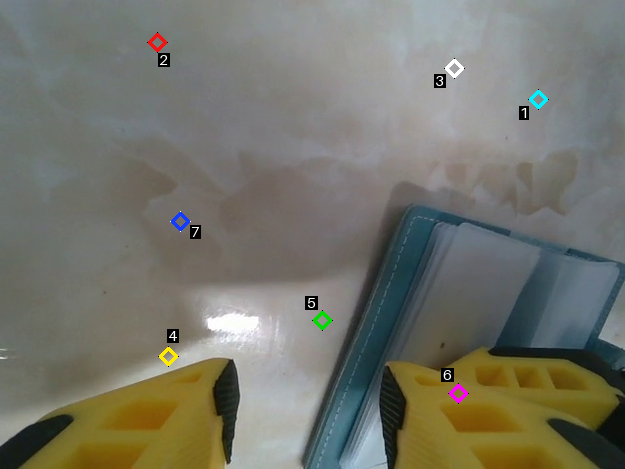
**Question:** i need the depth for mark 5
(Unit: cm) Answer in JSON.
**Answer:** {"result_cm": 12.1}

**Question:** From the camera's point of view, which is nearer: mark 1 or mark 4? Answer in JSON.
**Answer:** {"result": "mark 4"}

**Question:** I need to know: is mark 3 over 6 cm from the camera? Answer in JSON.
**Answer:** {"result": true}

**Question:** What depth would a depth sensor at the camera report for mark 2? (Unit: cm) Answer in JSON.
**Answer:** {"result_cm": 7.8}

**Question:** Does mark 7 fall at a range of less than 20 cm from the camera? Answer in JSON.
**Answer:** {"result": true}

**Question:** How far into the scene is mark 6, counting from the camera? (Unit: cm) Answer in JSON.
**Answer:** {"result_cm": 7.2}

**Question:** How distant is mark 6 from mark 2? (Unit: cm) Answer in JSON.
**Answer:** {"result_cm": 9.1}

